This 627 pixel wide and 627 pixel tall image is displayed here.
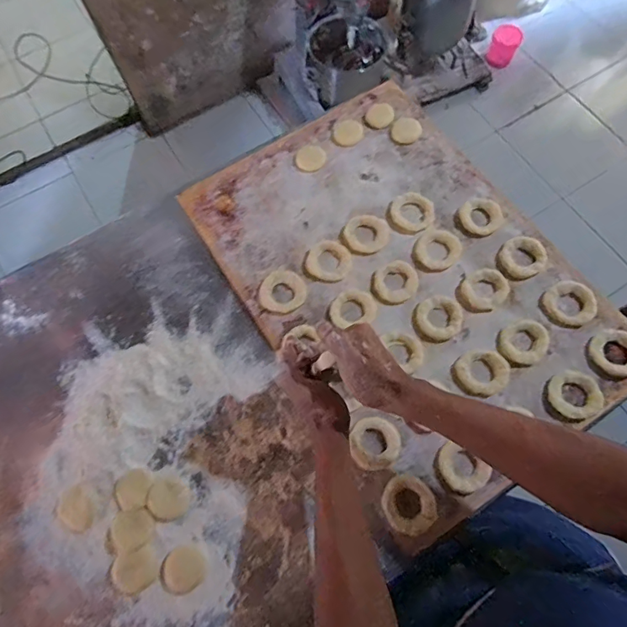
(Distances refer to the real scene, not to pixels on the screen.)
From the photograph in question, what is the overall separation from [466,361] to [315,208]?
0.311m

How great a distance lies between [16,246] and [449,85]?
6.120 feet

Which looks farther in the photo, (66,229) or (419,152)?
(66,229)

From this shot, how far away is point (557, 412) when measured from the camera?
553mm

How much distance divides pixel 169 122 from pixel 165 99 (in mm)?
111

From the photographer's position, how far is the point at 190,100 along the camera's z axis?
1797 mm

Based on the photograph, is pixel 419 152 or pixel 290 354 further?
pixel 419 152

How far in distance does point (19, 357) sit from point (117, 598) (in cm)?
34.2

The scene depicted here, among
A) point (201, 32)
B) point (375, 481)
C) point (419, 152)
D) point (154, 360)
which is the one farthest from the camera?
point (201, 32)

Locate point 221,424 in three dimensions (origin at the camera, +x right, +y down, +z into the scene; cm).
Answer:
(-12.1, 14.6, 57.5)

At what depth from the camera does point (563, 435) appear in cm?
39.4

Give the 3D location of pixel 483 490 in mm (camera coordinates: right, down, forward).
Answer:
(204, 212, 521)

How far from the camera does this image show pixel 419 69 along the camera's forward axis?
177.5cm

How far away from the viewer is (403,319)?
0.604 metres

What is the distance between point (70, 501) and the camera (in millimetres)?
535

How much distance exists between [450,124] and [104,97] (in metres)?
1.461

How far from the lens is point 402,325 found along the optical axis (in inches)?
23.67

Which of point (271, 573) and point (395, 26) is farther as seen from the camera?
point (395, 26)

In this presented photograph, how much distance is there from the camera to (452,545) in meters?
0.502

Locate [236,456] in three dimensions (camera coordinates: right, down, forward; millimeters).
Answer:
(-99, 184, 560)

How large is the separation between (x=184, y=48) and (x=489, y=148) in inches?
50.27

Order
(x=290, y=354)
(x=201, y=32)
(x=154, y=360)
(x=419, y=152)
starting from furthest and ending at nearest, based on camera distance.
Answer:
(x=201, y=32) > (x=419, y=152) > (x=154, y=360) > (x=290, y=354)

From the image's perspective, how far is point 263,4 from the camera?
1.618 m
